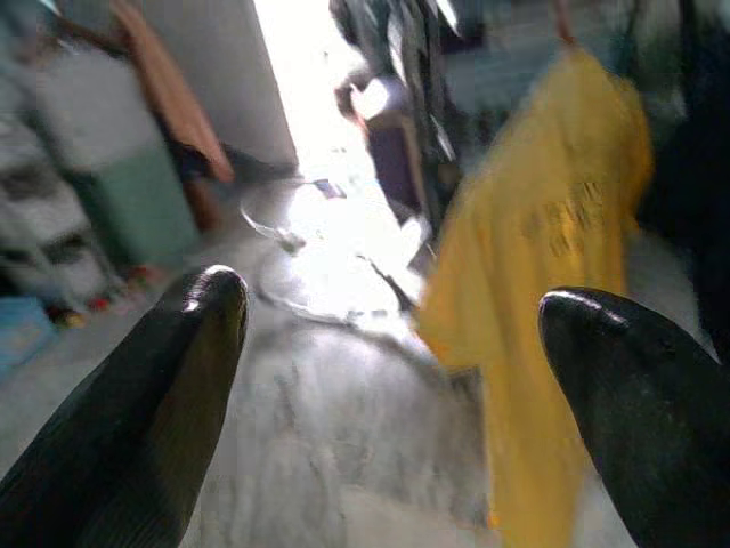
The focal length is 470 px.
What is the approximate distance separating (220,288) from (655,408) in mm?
74

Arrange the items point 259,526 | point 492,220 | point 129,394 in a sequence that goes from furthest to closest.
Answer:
1. point 259,526
2. point 492,220
3. point 129,394

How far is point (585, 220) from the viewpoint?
0.538 m

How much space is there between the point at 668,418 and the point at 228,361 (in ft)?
0.237

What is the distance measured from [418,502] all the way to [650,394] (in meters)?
0.957

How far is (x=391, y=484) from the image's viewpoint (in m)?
0.958

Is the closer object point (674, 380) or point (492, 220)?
point (674, 380)

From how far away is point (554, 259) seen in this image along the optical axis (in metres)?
0.520

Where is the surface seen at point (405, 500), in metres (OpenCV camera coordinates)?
(0.071, 0.458, 0.924)

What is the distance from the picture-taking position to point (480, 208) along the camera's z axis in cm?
43.2

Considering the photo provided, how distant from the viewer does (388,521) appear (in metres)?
0.894

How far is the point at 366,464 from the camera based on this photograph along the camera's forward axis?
3.321 feet

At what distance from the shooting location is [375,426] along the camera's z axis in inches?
43.26

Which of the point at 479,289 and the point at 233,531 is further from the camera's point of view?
the point at 233,531

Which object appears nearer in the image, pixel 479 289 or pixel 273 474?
pixel 479 289

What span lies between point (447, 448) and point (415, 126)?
735mm

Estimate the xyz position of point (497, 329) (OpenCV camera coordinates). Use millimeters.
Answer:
(129, 59, 468)

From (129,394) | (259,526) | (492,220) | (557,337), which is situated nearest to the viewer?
(129,394)

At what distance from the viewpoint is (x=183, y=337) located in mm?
70

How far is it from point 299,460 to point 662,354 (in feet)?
3.568

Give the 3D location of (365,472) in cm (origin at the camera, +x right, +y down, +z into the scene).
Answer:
(-1.0, 43.2, 99.6)

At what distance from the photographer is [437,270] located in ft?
1.566

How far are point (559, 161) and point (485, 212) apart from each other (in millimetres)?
124
